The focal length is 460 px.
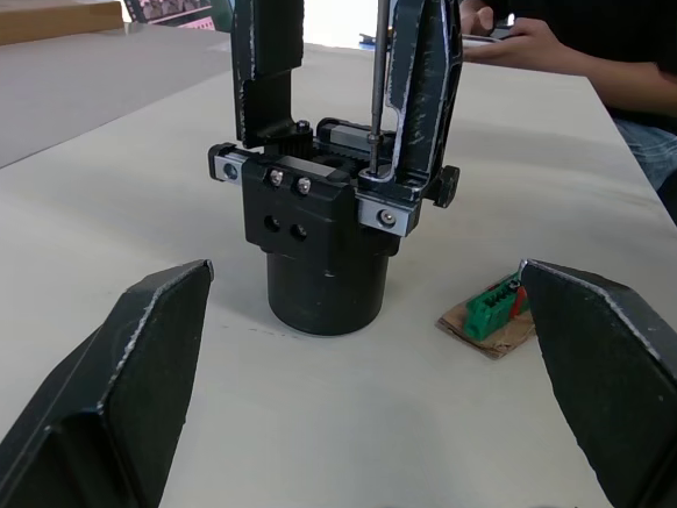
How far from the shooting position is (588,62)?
0.78 m

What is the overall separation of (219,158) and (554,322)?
118 mm

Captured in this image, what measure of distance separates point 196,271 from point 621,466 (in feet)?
0.26

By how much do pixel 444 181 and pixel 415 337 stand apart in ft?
0.20

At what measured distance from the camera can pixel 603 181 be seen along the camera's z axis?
1.015 feet

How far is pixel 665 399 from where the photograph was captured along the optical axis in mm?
62

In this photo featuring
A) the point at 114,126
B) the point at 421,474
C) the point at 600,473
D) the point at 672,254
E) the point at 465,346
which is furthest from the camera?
the point at 114,126

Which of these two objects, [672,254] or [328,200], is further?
[672,254]

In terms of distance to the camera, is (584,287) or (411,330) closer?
(584,287)

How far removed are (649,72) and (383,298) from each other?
85.4cm

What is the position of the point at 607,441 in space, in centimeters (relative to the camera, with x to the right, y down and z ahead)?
(4.2, 2.9, 7.3)

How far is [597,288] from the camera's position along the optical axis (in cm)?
7.8

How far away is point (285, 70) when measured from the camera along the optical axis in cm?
15.6

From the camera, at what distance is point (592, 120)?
0.42 m

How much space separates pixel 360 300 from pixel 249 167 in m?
0.06

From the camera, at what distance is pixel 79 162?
0.28 m

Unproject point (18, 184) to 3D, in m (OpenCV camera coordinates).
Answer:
(-0.178, -0.039, 0.251)

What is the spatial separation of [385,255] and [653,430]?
10.5cm

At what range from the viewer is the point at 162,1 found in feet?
2.54

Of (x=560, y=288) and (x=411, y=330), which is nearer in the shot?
(x=560, y=288)

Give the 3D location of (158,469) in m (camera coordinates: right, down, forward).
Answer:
(-0.028, 0.033, 0.071)

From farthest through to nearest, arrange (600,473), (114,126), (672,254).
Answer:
(114,126)
(672,254)
(600,473)

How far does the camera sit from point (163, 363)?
0.07m
